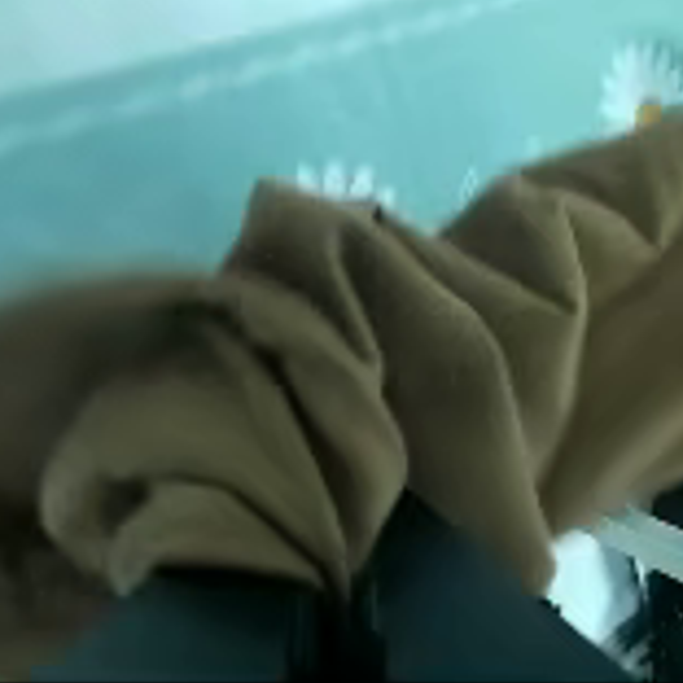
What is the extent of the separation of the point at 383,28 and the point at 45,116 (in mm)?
208

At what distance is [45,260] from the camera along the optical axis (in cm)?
44.1

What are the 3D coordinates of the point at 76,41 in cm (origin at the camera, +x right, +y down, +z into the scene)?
(-11.6, -13.1, 46.0)

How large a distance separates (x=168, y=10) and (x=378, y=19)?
0.13 metres

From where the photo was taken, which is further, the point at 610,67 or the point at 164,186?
the point at 610,67

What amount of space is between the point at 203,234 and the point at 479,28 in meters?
0.24

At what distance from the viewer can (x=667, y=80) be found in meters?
0.74

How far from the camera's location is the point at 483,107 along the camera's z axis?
61.9 centimetres

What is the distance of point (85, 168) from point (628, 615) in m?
0.46

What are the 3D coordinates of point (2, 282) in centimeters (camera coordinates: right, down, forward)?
(-13.8, -2.4, 42.8)

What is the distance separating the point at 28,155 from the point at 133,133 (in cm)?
5.2

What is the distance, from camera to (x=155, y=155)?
478 mm

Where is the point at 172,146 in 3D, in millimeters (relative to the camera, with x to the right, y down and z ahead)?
(-78, -90, 485)

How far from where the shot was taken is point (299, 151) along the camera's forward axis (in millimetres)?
531

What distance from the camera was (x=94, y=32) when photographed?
18.31 inches

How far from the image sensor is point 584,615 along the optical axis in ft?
2.17

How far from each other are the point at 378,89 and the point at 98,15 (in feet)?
0.53

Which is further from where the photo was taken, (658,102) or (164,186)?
(658,102)

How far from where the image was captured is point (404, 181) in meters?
0.57

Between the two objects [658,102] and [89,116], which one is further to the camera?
[658,102]

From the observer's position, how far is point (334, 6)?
1.816 ft
